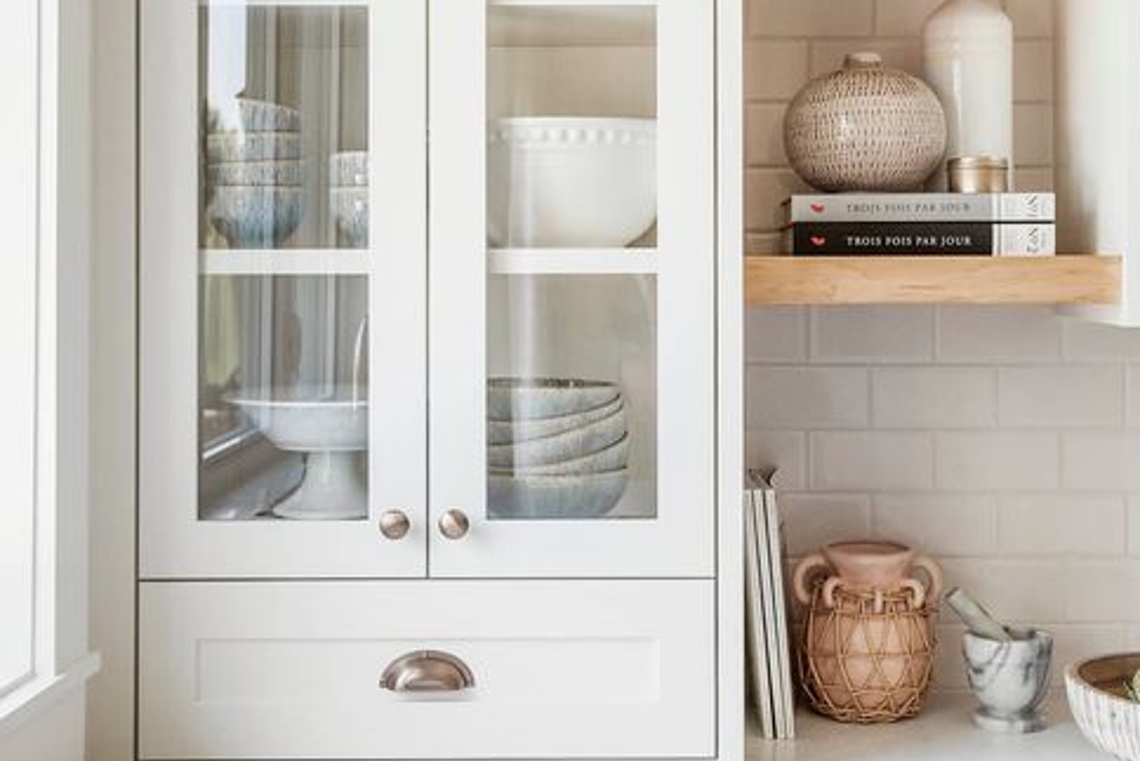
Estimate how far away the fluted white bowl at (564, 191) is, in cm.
168.4
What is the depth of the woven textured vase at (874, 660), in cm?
185.2
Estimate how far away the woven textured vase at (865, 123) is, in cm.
181.9
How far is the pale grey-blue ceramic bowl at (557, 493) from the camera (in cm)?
167.7
